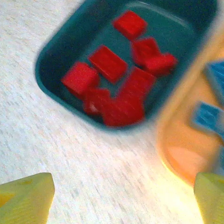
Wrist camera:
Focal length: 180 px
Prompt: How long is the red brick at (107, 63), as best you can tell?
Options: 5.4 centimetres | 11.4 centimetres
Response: 5.4 centimetres

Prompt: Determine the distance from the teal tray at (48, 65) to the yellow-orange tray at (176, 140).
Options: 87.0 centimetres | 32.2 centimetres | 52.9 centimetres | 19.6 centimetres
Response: 19.6 centimetres

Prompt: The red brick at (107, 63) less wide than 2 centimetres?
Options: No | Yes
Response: No

